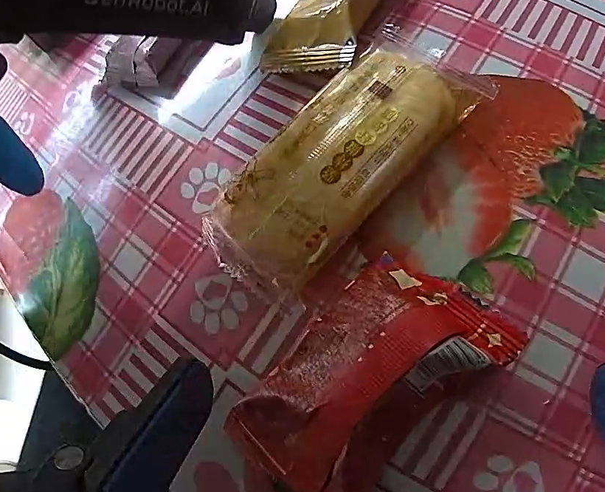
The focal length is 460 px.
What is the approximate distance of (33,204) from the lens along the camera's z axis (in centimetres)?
17.0

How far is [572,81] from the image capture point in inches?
4.86

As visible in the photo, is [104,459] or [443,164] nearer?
[104,459]

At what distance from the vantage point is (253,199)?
124 mm

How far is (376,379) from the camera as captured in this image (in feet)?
0.316

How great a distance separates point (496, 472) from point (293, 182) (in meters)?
0.093

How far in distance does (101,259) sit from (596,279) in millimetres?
156

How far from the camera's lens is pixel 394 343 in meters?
0.099

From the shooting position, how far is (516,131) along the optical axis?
12.4cm

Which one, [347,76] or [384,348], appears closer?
[384,348]

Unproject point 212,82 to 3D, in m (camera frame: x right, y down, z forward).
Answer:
(-0.036, -0.061, 0.163)

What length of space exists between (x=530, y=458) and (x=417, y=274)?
5.7 cm

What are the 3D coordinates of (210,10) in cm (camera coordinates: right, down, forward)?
(-2.6, -5.8, 10.3)

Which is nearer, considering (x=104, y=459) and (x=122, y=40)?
(x=104, y=459)

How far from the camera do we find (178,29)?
10.2 centimetres

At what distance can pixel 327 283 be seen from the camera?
125mm

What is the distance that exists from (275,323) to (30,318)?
0.100 meters

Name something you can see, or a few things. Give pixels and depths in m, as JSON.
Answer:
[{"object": "red snack packet", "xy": [372, 388], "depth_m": 0.095}, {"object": "yellow roll packet", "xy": [335, 161], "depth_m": 0.122}]
